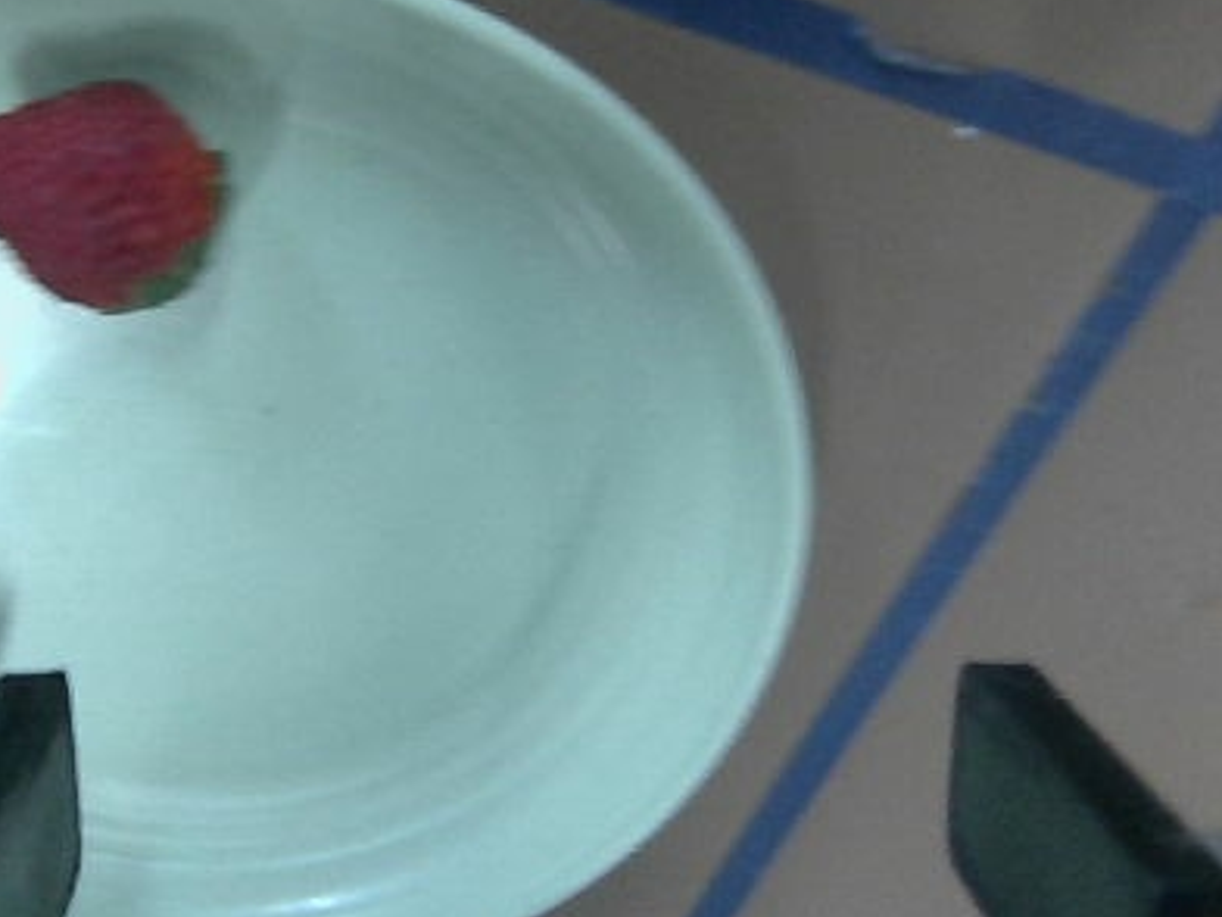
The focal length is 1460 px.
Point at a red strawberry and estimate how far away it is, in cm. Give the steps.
Location: (91, 179)
Edge pixels: (15, 109), (191, 277)
Span in pixels = √((191 - 15)² + (277 - 109)²) = 243 px
Physical span ≈ 3.6 cm
Depth = focal length × physical span / span in pixels = 1460 × 3.6 / 243 = 21.6 cm
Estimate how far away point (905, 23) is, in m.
0.238
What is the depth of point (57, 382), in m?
0.241
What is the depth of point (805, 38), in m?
0.236
